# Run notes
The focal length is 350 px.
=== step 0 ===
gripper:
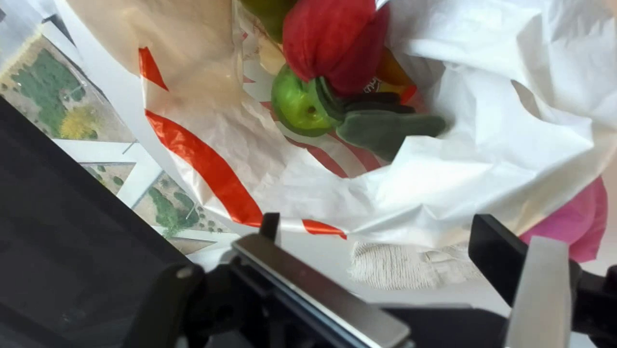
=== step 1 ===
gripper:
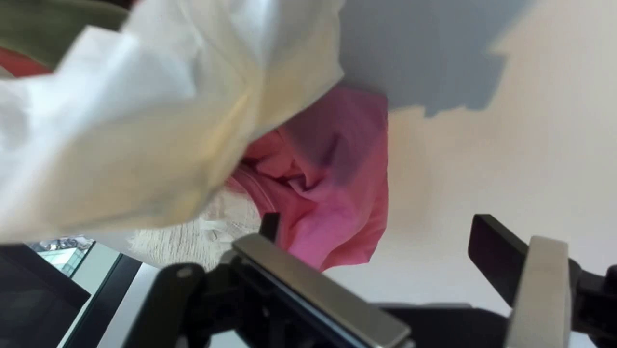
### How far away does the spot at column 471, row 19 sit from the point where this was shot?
approx. 0.232m

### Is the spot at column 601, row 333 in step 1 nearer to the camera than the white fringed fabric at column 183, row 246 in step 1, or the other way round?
the spot at column 601, row 333 in step 1

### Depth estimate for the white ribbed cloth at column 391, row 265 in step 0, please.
approx. 0.542m

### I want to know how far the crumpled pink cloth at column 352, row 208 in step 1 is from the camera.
approx. 0.257m

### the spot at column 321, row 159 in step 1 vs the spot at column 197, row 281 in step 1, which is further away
the spot at column 321, row 159 in step 1

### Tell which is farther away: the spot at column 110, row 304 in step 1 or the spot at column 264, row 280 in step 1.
the spot at column 110, row 304 in step 1

